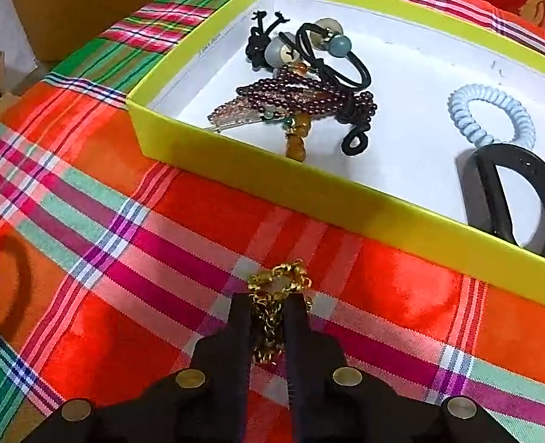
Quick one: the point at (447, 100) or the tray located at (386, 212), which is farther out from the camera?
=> point at (447, 100)
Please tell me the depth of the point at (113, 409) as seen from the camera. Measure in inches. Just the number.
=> 2.7
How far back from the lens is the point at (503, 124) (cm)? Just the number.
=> 17.4
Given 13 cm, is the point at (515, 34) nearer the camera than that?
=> No
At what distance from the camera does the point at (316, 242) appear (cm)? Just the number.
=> 14.1
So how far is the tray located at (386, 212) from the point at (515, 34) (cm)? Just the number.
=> 26.0
